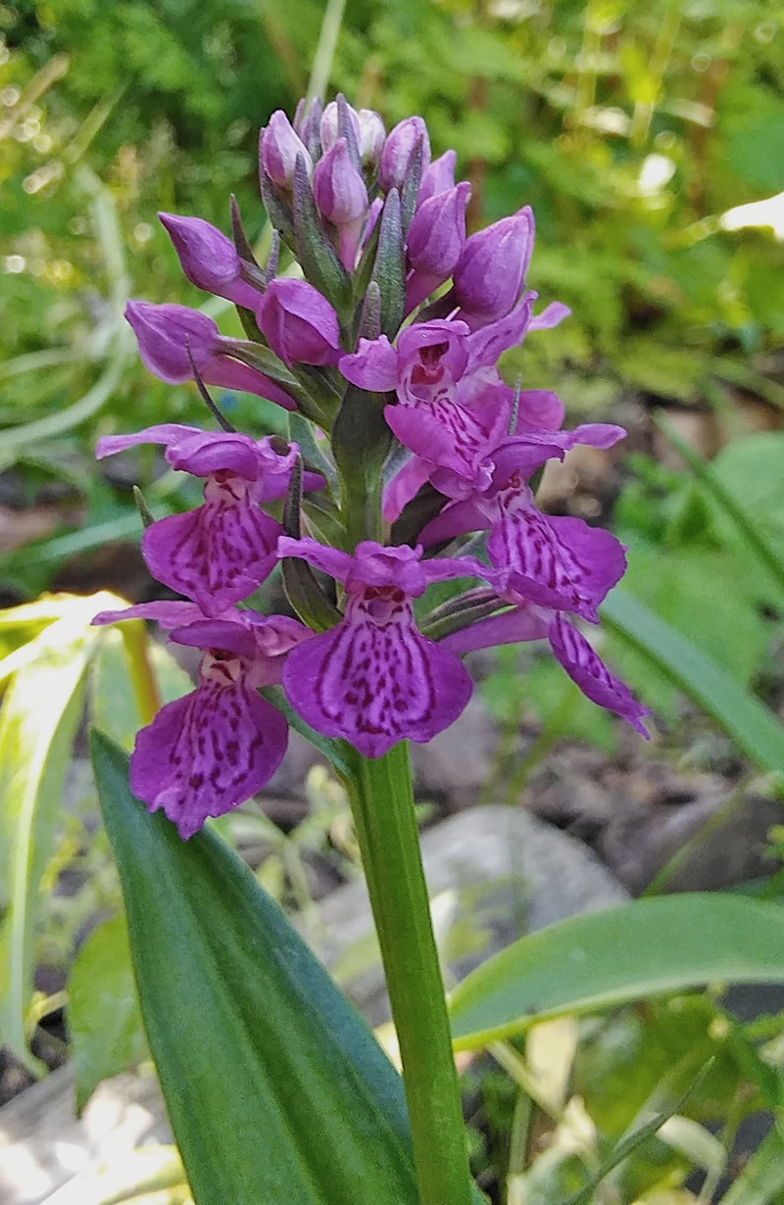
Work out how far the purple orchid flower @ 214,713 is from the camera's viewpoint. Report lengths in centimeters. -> 15.0 cm
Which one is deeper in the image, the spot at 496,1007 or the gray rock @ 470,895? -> The gray rock @ 470,895
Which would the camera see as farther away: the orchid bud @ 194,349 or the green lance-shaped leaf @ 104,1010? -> The green lance-shaped leaf
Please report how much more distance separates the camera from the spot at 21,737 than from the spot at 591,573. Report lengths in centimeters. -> 3.0 cm
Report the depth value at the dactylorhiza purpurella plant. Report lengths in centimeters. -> 14.5 cm
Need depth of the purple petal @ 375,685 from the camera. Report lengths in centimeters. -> 13.9 cm
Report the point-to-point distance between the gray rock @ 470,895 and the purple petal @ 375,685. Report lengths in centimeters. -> 13.2 cm
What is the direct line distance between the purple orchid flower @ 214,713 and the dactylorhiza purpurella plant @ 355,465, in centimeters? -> 2.9 cm
